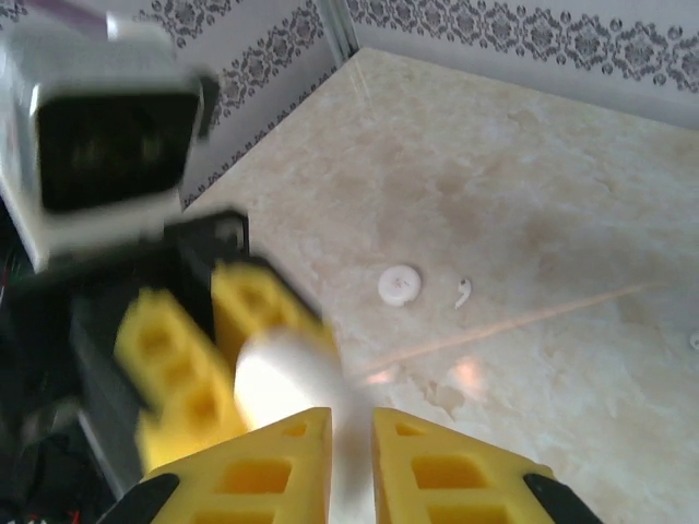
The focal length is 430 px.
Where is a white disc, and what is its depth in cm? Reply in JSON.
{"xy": [400, 285], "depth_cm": 48.2}
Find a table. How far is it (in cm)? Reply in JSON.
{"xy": [524, 197], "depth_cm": 51.6}
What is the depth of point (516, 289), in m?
0.46
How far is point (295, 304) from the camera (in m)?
0.14
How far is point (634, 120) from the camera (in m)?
0.53
